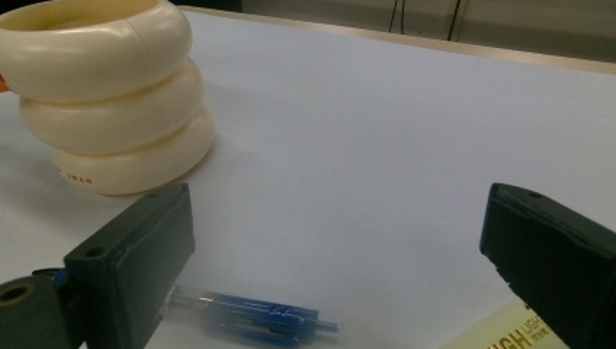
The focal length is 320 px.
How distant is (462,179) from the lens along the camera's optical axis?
0.203m

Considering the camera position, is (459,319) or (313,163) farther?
(313,163)

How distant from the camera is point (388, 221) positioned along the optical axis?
0.585 feet

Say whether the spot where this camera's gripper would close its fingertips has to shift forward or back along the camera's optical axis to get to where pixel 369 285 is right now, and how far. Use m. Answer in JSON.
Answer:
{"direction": "forward", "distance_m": 0.037}

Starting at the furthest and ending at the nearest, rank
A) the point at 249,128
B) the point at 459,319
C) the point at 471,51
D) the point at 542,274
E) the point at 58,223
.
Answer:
the point at 471,51 > the point at 249,128 > the point at 58,223 > the point at 459,319 > the point at 542,274

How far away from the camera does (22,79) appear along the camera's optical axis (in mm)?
143

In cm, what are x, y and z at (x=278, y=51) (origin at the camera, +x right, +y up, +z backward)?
(-3.5, 14.7, -37.8)

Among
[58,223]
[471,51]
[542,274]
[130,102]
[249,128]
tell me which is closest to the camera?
[542,274]

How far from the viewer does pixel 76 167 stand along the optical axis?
0.178m

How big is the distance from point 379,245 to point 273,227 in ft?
0.192

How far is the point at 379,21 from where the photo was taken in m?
1.389

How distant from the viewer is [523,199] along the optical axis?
0.265 ft

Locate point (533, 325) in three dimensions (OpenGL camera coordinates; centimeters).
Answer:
(9.1, -6.1, -12.6)

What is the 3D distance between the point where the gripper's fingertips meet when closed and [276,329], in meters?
0.064

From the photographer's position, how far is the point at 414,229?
6.86 inches

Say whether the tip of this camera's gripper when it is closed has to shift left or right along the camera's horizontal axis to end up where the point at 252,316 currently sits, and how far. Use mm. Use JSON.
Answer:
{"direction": "left", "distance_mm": 32}

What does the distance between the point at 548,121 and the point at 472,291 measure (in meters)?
0.184

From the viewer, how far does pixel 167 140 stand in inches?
7.44

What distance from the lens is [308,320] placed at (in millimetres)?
129

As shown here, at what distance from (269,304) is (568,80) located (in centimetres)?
35.0

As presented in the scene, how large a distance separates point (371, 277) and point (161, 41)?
0.523ft

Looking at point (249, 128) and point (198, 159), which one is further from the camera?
point (249, 128)

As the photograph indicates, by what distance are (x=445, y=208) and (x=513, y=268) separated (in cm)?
10.5

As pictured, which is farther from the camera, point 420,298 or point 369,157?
point 369,157

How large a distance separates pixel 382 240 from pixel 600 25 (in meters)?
1.480

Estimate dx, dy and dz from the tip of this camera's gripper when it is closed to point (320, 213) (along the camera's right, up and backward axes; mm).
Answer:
(-1, -16, -72)

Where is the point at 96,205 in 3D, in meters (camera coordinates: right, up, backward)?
(-0.130, -0.020, -0.194)
